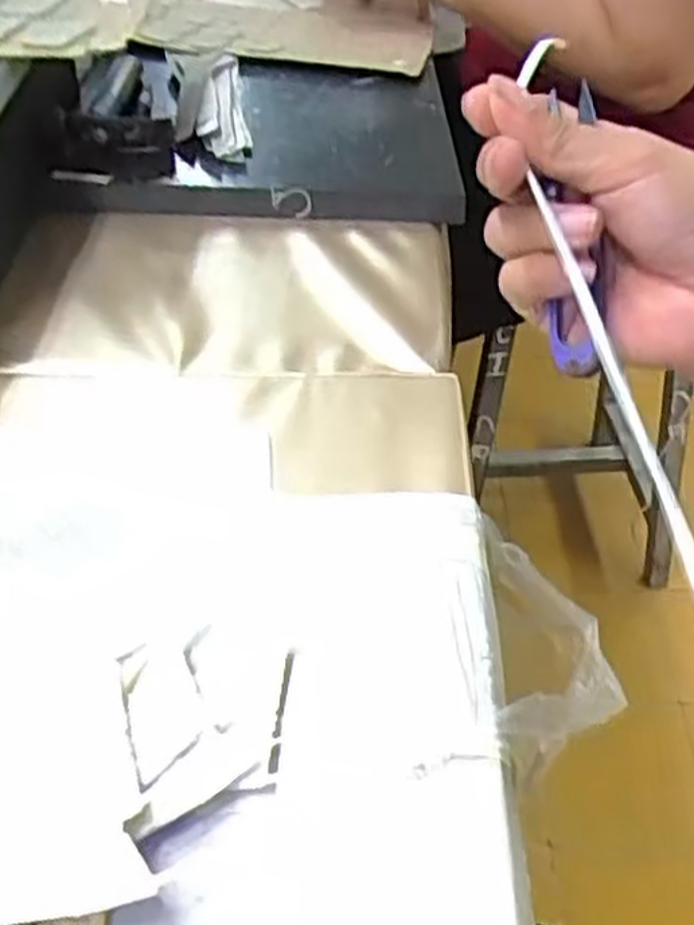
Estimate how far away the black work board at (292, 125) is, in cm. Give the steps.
Edge pixels: (57, 139), (455, 152)
Real size ≈ 31.7 cm
Size in pixels = √((455 − 57)² + (152 − 139)²) = 398 px
Focal length ≈ 980 px
Distance from the camera = focal length × real size / size in pixels = 980 × 31.7 / 398 = 78.1 cm
